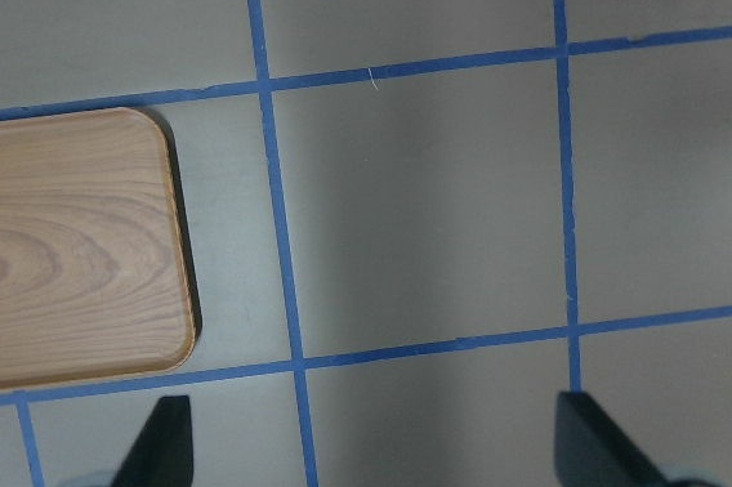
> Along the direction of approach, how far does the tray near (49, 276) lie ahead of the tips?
~33.4 centimetres.
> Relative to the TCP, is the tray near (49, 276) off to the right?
No.
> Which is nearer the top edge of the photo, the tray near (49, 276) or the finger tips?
The tray near (49, 276).
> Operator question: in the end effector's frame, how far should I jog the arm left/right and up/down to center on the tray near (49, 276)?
Left by 24.1 centimetres and down by 4.7 centimetres.
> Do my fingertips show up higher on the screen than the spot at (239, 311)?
No.
